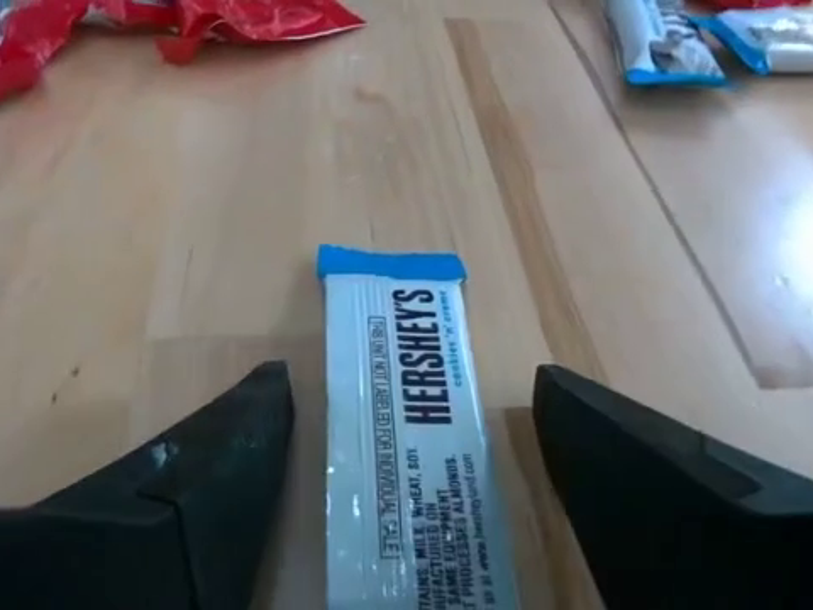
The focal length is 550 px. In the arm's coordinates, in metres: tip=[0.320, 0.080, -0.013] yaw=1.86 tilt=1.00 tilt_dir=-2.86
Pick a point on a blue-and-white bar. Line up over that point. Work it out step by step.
Blue-and-white bar: at (403, 422)
Going straight down, the gripper lands at: (424, 394)
Error right in the picture ≈ -0.004 m
Error up in the picture ≈ -0.007 m
Picture right, in the arm's axes = (cos(yaw), sin(yaw)) = (cos(1.86), sin(1.86)) = (-0.285, 0.958)
Picture up, in the arm's axes = (-sin(yaw), cos(yaw)) = (-0.958, -0.285)
Move = error right × picture right + error up × picture up = -0.004 × (-0.285, 0.958) + (-0.007) × (-0.958, -0.285) = (0.008, -0.002) m
New position = tip + move = (0.320, 0.080) + (0.008, -0.002) = (0.328, 0.078) m
Distance to move = √(0.008² + (-0.002)²) = 0.008 m
Lined up before moving (within 0.02 m)? 0.008 < 0.02, so yes
